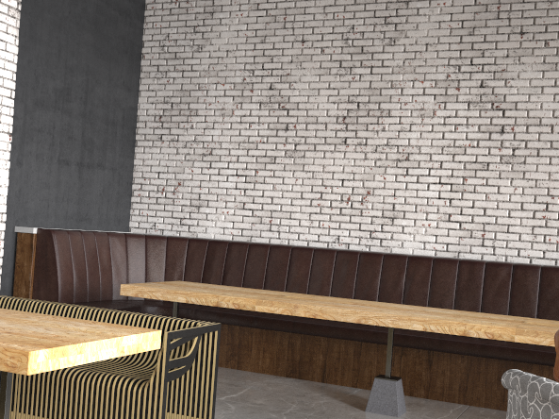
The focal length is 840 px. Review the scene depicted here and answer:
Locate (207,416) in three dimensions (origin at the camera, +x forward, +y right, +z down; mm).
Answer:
(4702, -405, 1171)

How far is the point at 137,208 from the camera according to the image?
29.8 ft

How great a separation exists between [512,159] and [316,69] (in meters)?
2.08

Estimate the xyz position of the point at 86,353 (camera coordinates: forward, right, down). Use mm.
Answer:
(3349, -787, 587)

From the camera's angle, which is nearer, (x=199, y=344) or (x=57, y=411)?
(x=57, y=411)

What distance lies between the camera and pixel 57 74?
7755mm

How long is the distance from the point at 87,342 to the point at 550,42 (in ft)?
18.7

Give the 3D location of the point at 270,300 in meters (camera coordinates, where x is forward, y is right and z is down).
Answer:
(6.14, -0.07, 0.67)

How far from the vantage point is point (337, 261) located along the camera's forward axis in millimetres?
7745

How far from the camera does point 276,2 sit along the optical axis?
8.62m

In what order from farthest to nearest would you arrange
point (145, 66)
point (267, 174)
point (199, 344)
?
point (145, 66)
point (267, 174)
point (199, 344)

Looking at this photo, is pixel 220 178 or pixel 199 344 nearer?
pixel 199 344

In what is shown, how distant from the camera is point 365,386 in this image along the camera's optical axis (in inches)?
279

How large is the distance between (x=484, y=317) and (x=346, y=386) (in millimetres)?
1523

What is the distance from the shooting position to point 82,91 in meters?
8.14

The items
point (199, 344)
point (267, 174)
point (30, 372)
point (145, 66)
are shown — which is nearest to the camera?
point (30, 372)

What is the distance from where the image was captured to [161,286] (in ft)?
21.9

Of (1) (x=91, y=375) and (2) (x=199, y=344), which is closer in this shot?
(1) (x=91, y=375)

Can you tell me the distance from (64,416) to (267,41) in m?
5.24

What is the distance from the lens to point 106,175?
862cm

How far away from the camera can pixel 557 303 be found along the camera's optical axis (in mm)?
7018

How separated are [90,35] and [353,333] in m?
3.90

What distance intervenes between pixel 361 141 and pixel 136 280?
102 inches
